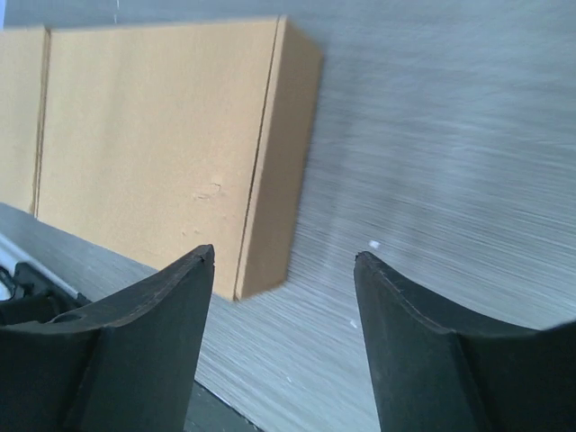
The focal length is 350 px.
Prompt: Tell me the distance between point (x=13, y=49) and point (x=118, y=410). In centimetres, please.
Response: 42.4 cm

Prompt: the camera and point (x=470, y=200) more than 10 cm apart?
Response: yes

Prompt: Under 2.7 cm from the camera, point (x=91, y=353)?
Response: no

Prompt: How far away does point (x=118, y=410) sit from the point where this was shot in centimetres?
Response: 7.2 cm

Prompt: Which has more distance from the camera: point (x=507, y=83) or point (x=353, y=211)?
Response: point (x=353, y=211)

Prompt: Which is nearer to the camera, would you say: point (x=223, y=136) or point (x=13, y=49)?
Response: point (x=223, y=136)

